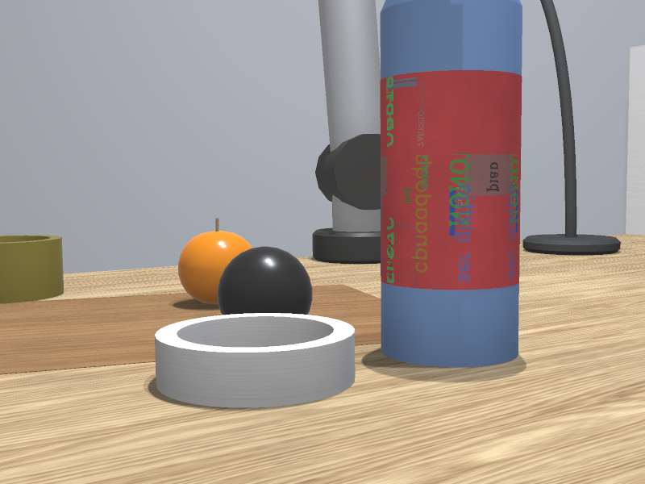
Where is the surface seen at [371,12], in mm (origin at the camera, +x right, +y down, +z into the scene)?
(56, -261, 878)

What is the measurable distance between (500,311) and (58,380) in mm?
225

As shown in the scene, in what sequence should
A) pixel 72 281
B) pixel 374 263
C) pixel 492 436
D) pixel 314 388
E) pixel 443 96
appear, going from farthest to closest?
pixel 374 263
pixel 72 281
pixel 443 96
pixel 314 388
pixel 492 436

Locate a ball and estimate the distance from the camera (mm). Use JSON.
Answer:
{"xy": [264, 283], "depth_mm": 434}

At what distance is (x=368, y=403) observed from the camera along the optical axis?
335 mm

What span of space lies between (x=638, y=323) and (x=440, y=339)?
186 mm

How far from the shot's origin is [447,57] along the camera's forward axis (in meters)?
0.383

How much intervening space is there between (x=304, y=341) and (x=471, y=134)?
137 millimetres

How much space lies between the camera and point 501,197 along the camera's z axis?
0.395 meters

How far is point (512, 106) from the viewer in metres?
0.397

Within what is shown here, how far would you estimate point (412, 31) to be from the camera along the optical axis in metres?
0.390

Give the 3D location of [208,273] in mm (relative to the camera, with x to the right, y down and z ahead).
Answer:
(-84, 24, 571)

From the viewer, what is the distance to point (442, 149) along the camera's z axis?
388 millimetres

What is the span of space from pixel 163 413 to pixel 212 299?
261mm

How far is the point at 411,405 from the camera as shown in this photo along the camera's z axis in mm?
332

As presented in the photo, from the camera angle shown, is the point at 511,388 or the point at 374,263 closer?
the point at 511,388

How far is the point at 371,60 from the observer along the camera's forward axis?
2.888ft

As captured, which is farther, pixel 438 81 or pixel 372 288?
pixel 372 288
